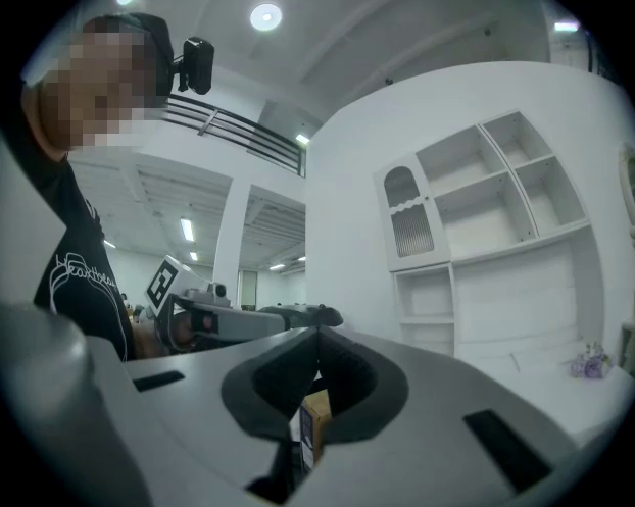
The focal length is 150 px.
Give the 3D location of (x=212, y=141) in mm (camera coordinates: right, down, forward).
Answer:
(-1158, -1235, 1274)

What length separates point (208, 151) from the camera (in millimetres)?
1240

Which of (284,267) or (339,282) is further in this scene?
(284,267)

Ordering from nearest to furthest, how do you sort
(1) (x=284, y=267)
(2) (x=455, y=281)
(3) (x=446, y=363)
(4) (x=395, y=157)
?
1. (3) (x=446, y=363)
2. (2) (x=455, y=281)
3. (4) (x=395, y=157)
4. (1) (x=284, y=267)

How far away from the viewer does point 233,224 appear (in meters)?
1.353

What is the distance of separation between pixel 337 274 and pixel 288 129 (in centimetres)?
346.5

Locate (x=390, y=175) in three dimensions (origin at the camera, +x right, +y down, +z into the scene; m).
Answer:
(0.437, -0.467, 0.812)

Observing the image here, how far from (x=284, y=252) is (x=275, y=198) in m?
3.095

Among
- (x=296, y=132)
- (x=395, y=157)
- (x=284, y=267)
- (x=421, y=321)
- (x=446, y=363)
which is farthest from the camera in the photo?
(x=284, y=267)

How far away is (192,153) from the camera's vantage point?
111.9 centimetres

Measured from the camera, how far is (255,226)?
10.501ft

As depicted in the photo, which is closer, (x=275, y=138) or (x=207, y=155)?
(x=207, y=155)

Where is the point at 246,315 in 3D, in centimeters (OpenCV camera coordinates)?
(-7.1, 6.2, 14.0)

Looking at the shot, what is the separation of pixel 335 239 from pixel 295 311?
2.750 ft

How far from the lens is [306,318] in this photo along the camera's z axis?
84.5 cm

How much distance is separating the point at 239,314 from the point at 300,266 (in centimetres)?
495.5

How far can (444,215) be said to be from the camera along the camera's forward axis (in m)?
0.733

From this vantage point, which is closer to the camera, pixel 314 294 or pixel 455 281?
pixel 455 281

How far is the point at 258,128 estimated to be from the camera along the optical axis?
1.927 metres

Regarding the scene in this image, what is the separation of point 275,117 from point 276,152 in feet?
5.256

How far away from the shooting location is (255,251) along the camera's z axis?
15.292 feet

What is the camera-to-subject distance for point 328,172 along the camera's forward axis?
1749mm

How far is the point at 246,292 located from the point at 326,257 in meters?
5.101
